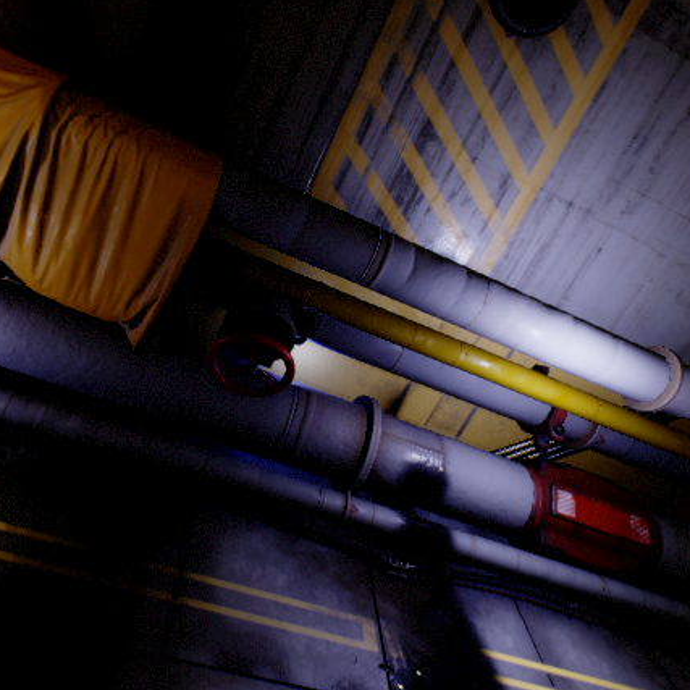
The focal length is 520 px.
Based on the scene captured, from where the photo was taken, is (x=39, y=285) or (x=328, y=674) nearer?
(x=328, y=674)

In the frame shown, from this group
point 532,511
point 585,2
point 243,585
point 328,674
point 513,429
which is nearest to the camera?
point 328,674

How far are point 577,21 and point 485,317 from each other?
2822mm

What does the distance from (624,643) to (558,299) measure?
332cm

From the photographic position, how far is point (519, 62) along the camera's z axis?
4579 millimetres

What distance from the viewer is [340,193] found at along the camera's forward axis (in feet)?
16.2

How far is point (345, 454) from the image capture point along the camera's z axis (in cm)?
472

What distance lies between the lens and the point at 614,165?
16.7 feet

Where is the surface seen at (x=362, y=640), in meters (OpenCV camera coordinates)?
(0.12, 2.05, 3.80)

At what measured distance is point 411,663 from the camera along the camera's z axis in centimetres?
384

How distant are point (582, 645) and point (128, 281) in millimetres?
4956

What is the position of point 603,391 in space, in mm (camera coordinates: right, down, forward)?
(3056, 533, 6305)

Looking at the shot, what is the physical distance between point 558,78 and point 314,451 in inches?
161

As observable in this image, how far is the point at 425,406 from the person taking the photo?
20.1 feet

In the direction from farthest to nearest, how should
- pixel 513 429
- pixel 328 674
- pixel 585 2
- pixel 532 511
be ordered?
pixel 513 429, pixel 532 511, pixel 585 2, pixel 328 674

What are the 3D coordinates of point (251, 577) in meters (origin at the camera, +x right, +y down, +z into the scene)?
(-0.67, 1.64, 3.80)

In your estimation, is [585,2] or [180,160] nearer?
[180,160]

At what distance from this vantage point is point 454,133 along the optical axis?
4.80 m

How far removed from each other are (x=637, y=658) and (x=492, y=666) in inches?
72.4

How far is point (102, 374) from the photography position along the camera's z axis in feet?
13.5

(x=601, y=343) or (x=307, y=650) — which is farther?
(x=601, y=343)

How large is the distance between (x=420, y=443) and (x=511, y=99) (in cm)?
334

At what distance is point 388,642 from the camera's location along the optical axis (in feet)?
12.8
